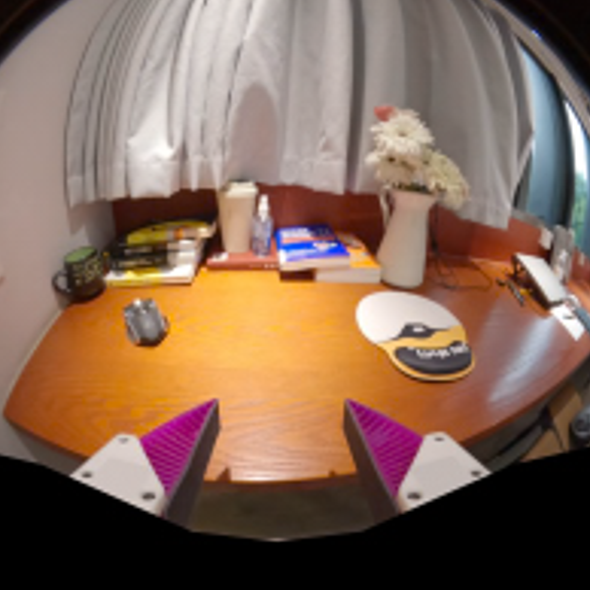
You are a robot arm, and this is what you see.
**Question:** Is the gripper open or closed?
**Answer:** Open

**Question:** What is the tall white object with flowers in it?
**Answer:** A vase or pitcher

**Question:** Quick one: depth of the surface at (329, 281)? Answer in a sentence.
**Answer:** The surface at (329, 281) lies at roughly 0.570 m from the camera.

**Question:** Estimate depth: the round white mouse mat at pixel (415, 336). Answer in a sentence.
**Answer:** The camera is separated from the round white mouse mat at pixel (415, 336) by 0.425 m.

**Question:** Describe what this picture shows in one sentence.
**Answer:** A gripper with purple ridged pads reaches toward a wooden desk holding a computer mouse, a mouse mat, books, a mug and a vase of flowers, with pale curtains behind.

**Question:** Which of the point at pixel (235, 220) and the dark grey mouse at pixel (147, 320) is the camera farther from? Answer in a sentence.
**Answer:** Given the point at pixel (235, 220) and the dark grey mouse at pixel (147, 320), the farther one from the lens is the point at pixel (235, 220).

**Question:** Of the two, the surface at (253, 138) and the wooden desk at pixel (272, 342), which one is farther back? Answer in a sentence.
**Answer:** Of the surface at (253, 138) and the wooden desk at pixel (272, 342), the one farther from the camera is the surface at (253, 138).

